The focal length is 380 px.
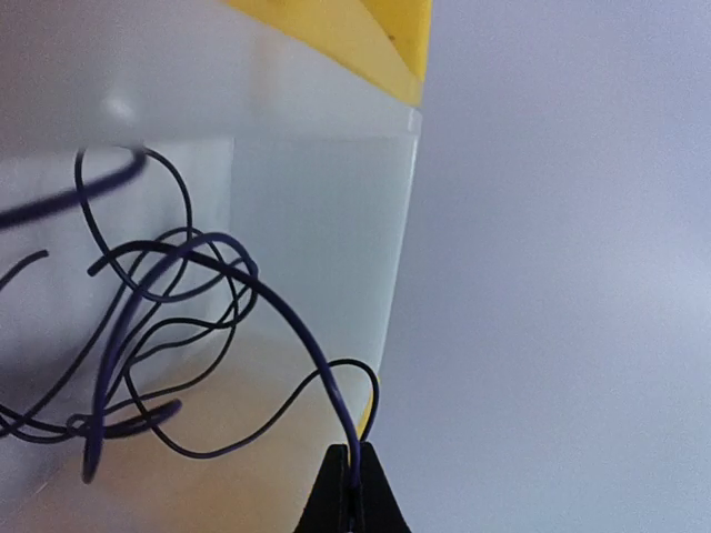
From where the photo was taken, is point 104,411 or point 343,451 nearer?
point 343,451

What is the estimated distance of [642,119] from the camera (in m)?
0.223

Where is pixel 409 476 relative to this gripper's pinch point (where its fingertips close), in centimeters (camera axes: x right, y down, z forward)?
(5.8, 14.9, 22.6)

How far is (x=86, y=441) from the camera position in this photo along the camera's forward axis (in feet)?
0.328

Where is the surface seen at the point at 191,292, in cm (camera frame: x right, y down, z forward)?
(-6.3, 1.2, 14.6)

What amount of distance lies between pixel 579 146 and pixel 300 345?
242mm

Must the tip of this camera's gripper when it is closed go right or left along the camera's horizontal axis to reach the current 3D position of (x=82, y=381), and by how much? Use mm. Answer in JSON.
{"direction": "left", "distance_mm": 85}

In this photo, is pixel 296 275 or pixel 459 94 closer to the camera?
pixel 296 275

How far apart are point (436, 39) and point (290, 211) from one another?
20.3 cm

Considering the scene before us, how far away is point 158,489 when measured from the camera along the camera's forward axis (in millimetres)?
101

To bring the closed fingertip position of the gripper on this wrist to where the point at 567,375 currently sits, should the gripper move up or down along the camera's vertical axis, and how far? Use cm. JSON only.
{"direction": "down", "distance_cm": 4.0}

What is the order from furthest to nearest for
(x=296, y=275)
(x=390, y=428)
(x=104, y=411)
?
1. (x=390, y=428)
2. (x=296, y=275)
3. (x=104, y=411)

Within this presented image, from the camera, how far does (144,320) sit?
0.123 m

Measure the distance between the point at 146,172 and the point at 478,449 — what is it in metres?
0.325

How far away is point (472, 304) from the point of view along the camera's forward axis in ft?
0.925

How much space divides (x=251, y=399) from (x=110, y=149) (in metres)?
0.107

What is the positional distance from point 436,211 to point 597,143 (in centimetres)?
13.9

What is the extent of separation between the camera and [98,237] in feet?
0.319

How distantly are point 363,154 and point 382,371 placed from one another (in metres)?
0.213

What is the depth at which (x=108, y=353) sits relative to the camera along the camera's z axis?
108 mm

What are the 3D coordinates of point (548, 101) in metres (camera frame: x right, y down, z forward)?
(0.151, -0.121, 0.243)

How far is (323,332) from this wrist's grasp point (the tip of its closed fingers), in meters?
0.077

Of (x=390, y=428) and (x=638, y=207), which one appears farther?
(x=390, y=428)

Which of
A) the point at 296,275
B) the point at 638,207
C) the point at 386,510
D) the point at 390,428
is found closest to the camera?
the point at 386,510

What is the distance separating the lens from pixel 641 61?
214 mm

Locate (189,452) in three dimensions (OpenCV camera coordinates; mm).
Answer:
(-56, 67, 117)

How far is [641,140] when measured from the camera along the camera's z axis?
0.226 metres
